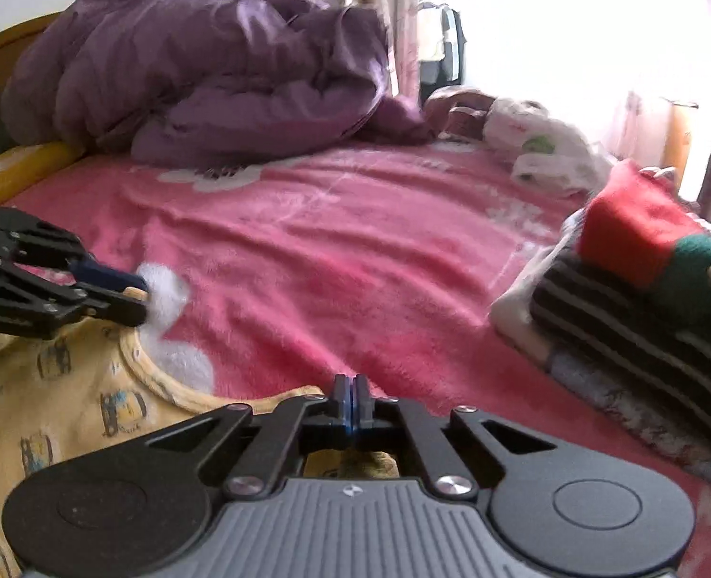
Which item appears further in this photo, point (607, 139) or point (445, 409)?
point (607, 139)

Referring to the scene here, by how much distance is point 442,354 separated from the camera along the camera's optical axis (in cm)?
17.8

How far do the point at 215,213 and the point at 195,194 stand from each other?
0.098 m

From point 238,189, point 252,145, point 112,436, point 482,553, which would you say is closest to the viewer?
point 482,553

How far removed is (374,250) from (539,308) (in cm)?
13.8

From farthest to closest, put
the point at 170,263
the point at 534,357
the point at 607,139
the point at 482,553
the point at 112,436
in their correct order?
the point at 607,139 → the point at 170,263 → the point at 534,357 → the point at 112,436 → the point at 482,553

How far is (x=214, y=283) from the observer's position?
22.9 centimetres

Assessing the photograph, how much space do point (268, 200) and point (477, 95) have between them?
456mm

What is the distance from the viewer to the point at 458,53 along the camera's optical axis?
2165 millimetres

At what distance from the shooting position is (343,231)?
11.32 inches

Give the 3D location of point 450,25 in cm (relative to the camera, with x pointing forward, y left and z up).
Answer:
(203.1, -71.5, 196.6)

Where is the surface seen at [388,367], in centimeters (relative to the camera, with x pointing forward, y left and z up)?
(17.4, -1.7, -3.9)

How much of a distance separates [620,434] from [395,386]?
120 millimetres

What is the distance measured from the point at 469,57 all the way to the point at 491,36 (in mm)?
300

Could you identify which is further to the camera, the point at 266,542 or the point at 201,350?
the point at 201,350

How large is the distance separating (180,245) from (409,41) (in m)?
1.956

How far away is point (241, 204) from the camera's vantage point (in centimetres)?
35.3

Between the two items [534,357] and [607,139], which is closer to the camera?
[534,357]

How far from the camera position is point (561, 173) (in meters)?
0.396

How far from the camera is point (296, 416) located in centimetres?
8.5

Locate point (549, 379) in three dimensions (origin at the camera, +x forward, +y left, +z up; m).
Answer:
(0.159, -0.100, -0.046)

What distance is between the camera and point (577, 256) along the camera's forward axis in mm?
147

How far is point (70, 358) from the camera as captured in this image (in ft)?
0.544
